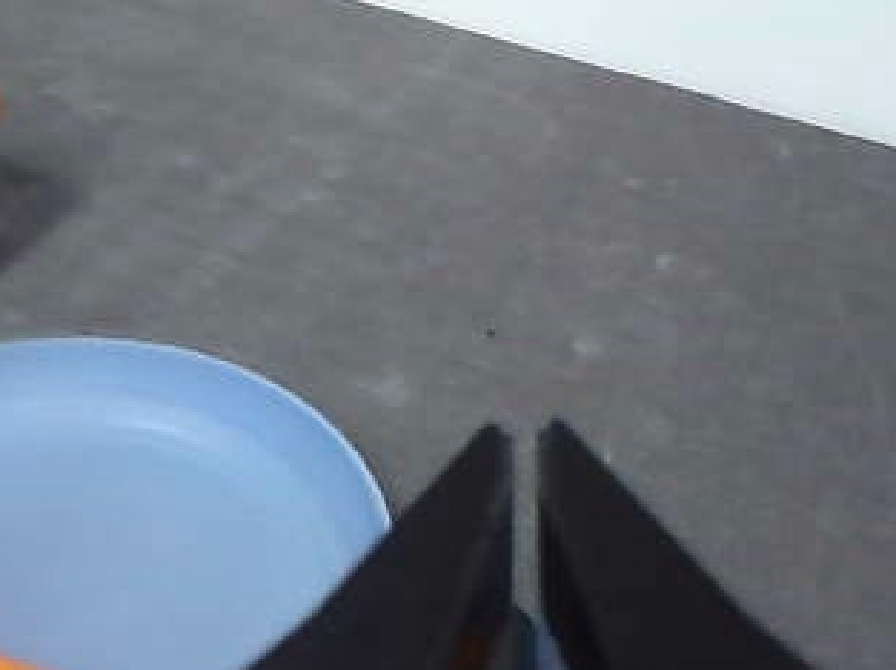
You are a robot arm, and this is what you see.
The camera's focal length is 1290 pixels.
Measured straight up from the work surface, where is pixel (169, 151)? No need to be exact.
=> 0.00 meters.
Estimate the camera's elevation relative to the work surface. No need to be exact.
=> 0.32 meters.
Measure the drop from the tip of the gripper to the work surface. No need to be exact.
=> 0.24 meters.
